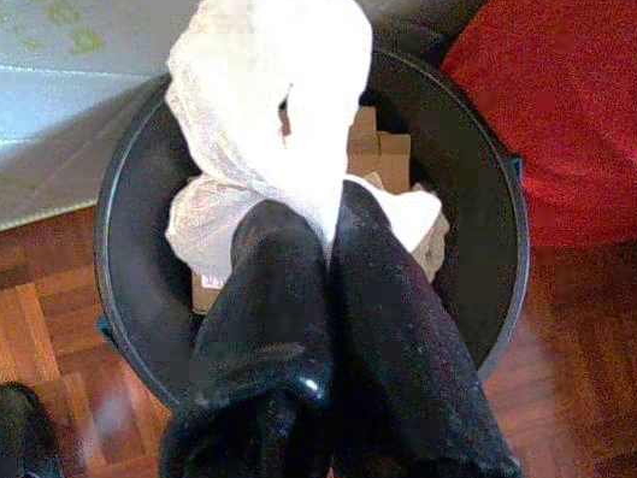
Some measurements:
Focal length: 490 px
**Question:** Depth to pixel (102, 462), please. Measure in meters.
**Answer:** 0.597 m

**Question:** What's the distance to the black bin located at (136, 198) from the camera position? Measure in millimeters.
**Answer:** 362 mm

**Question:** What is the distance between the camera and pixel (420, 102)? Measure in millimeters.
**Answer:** 372 mm

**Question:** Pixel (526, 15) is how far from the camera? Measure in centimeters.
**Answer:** 26.3 cm

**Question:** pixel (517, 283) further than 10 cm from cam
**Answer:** yes

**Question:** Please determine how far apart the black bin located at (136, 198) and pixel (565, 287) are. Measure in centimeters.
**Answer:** 56.8 cm

